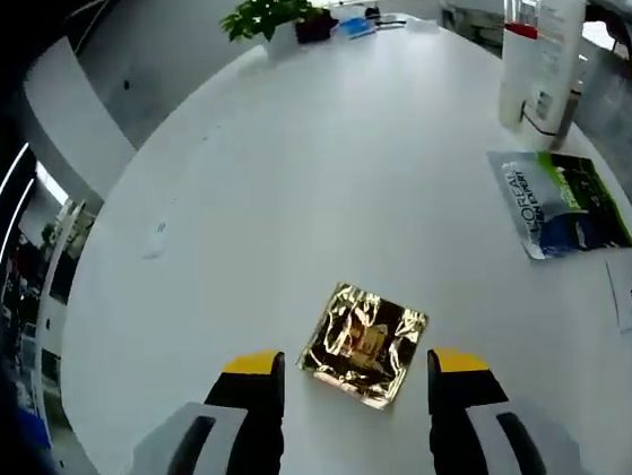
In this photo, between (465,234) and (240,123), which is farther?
(240,123)

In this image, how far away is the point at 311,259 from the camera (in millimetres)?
176

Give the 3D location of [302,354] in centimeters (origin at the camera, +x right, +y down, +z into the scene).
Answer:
(-1.0, 7.4, 14.0)

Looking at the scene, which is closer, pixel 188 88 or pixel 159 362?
pixel 159 362

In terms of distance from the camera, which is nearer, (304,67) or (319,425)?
(319,425)

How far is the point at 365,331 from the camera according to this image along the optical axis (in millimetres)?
135

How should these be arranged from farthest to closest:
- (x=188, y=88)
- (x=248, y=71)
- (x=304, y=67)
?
(x=188, y=88), (x=248, y=71), (x=304, y=67)

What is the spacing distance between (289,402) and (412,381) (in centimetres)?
7.7

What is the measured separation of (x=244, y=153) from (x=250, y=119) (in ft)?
0.36

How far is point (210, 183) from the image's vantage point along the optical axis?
0.29 m

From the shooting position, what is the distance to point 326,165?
22.7 centimetres

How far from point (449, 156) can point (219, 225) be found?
23.2 centimetres

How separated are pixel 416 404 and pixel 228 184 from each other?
27.8cm

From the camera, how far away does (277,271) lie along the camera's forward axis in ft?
0.59

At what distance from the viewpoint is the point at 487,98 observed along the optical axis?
0.728 ft

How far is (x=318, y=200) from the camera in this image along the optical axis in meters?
0.20

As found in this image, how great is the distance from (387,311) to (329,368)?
50mm

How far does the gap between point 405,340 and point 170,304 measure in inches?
8.53

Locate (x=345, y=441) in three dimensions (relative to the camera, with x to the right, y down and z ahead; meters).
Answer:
(0.012, 0.119, 0.102)

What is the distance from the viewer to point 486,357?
0.327ft

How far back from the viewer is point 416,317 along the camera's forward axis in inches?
5.08

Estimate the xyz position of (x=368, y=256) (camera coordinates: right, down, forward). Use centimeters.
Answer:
(3.6, 1.3, 16.2)

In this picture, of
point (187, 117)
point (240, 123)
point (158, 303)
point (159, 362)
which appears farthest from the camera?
point (187, 117)
